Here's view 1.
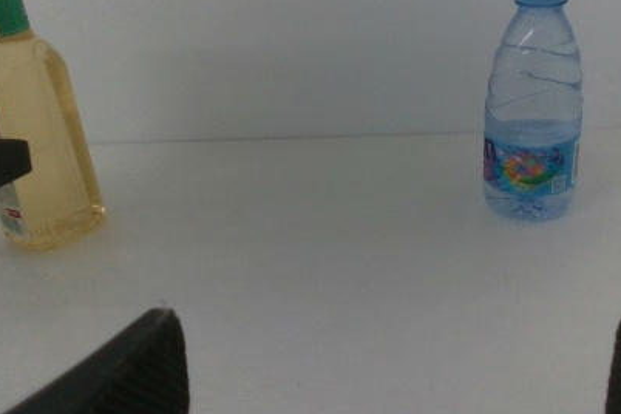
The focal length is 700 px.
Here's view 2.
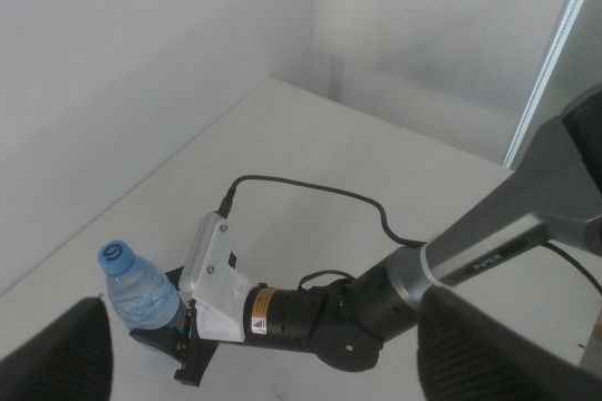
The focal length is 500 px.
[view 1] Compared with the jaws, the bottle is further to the left in the image.
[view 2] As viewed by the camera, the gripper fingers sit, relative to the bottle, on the right.
